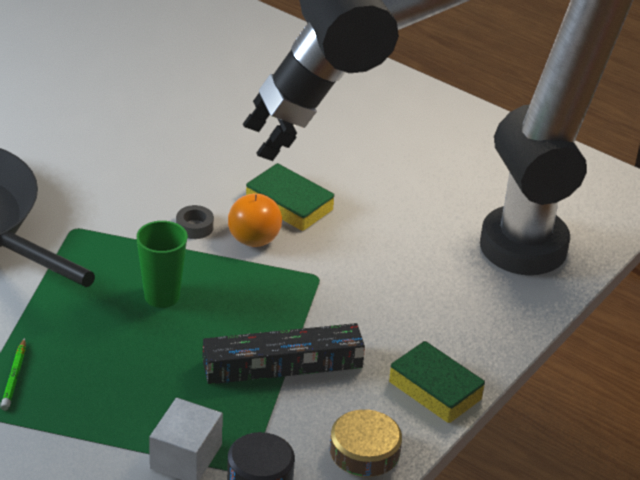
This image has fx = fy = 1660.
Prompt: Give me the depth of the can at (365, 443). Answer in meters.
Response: 1.95

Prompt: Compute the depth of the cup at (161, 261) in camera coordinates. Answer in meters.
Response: 2.10

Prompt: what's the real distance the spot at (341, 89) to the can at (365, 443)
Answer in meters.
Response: 0.79

